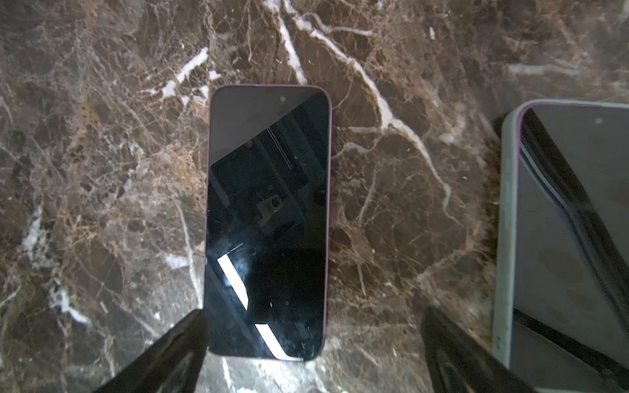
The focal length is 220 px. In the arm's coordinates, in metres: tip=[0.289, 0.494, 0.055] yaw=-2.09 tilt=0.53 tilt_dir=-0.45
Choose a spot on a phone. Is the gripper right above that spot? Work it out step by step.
Phone: at (562, 274)
Spot straight below the gripper: (314, 293)
Error right in the picture ≈ 0.137 m
Error up in the picture ≈ 0.012 m
Picture right, in the arm's axes = (cos(yaw), sin(yaw)) = (cos(-2.09), sin(-2.09)) = (-0.496, -0.868)
Picture up, in the arm's axes = (-sin(yaw), cos(yaw)) = (0.868, -0.496)
Move = error right · picture right + error up · picture up = 0.137 · (-0.496, -0.868) + 0.012 · (0.868, -0.496) = (-0.058, -0.125) m
Goal = tip + move = (0.289, 0.494) + (-0.058, -0.125) = (0.231, 0.369) m
Length of the move = √((-0.058)² + (-0.125)²) = 0.138 m
Lined up (within 0.02 m)? 0.138 ≥ 0.02, so no
